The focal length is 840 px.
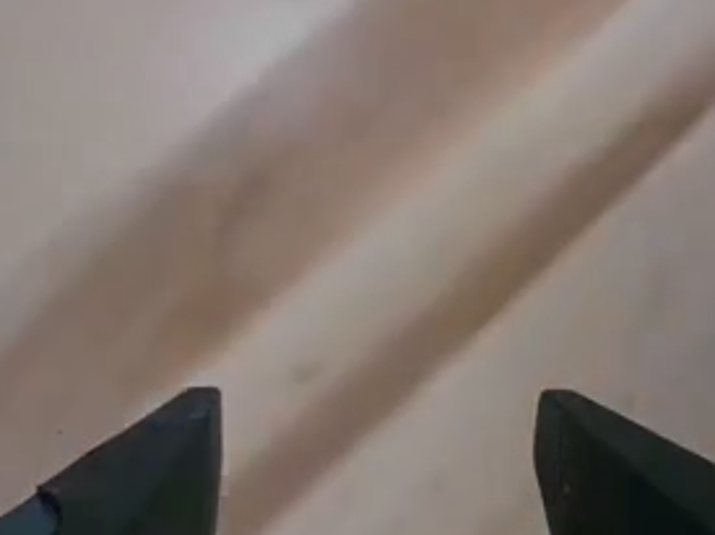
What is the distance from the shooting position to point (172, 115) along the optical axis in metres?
0.179

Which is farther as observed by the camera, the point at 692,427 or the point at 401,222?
the point at 692,427

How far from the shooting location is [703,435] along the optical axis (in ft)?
0.863

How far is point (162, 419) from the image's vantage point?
0.092 metres

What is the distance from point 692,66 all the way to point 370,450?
0.142 metres

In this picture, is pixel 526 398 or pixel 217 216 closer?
pixel 217 216

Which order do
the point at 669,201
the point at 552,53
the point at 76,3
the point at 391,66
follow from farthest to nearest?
the point at 669,201 > the point at 552,53 > the point at 391,66 > the point at 76,3

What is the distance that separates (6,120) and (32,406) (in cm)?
5.9

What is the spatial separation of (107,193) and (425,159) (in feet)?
0.253

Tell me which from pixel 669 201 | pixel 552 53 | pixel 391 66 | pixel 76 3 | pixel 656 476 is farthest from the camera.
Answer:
pixel 669 201

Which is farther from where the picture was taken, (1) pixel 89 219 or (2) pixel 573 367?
(2) pixel 573 367

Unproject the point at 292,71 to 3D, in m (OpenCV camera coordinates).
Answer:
(-0.015, -0.044, 0.190)

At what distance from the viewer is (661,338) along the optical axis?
0.822 feet

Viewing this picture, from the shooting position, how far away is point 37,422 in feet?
0.566

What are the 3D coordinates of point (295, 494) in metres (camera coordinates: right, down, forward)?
(-0.015, 0.055, 0.201)

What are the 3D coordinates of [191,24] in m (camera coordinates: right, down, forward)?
(-0.036, -0.052, 0.178)

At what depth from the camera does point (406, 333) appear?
21.1 cm

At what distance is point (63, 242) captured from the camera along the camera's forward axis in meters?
0.171

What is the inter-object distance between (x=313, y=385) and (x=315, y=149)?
5.6cm

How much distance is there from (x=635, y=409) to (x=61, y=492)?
0.680 feet

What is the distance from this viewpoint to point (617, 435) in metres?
0.092

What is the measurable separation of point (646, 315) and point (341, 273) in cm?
9.9

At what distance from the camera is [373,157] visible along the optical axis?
20.1 centimetres
